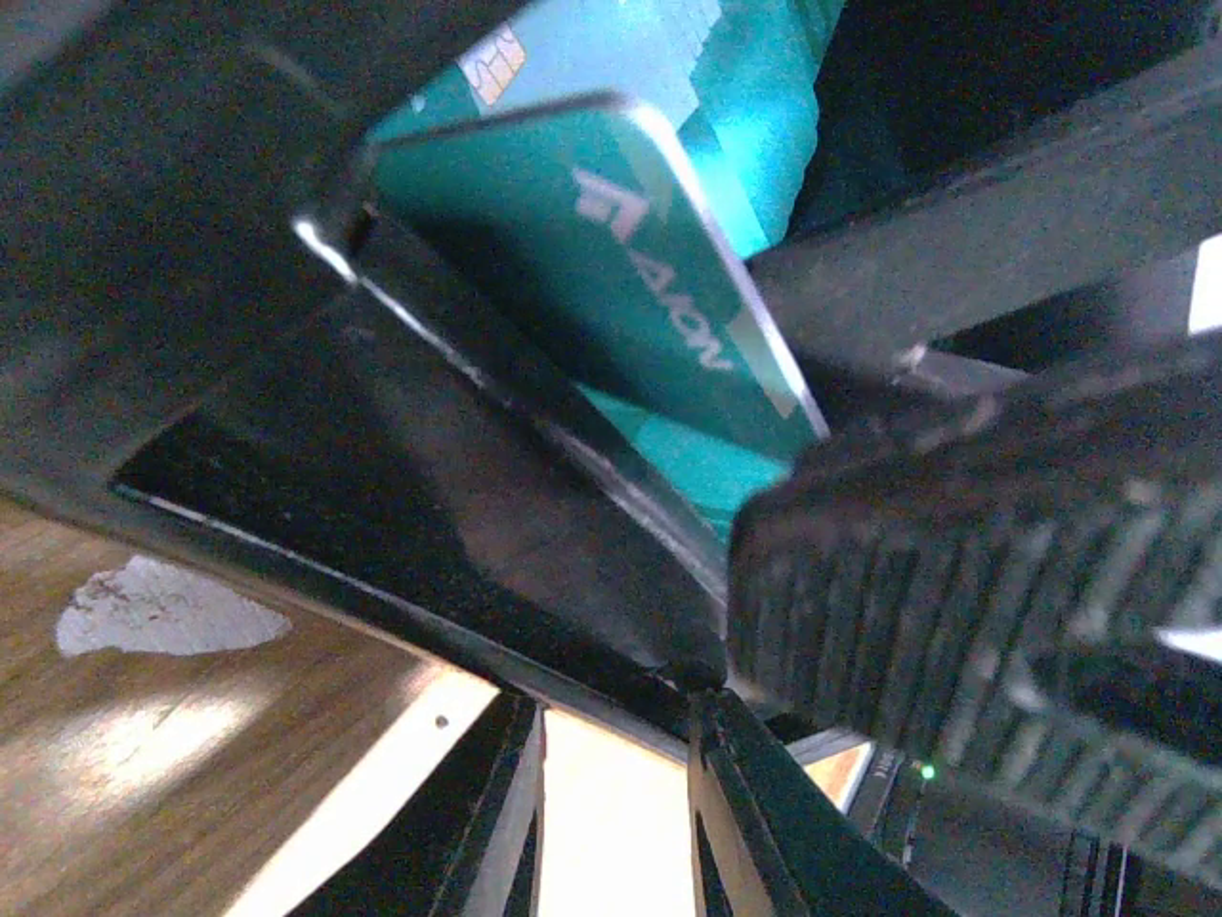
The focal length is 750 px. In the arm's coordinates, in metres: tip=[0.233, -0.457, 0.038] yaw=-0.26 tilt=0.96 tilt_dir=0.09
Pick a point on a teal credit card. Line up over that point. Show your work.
Teal credit card: at (566, 205)
Going straight down, the gripper lands at: (614, 735)
Gap right in the image ≈ -0.031 m
Gap up in the image ≈ 0.058 m
Image right, in the arm's axes = (cos(yaw), sin(yaw)) = (cos(-0.26), sin(-0.26)) = (0.966, -0.257)
Image up, in the arm's axes = (-sin(yaw), cos(yaw)) = (0.257, 0.966)
Move = gap right · image right + gap up · image up = -0.031 · (0.966, -0.257) + 0.058 · (0.257, 0.966) = (-0.015, 0.064) m
Target = tip + move = (0.233, -0.457) + (-0.015, 0.064) = (0.218, -0.393) m
Length of the move = √((-0.015)² + 0.064²) = 0.066 m
Lined up already (within 0.02 m)? 0.066 ≥ 0.02, so no
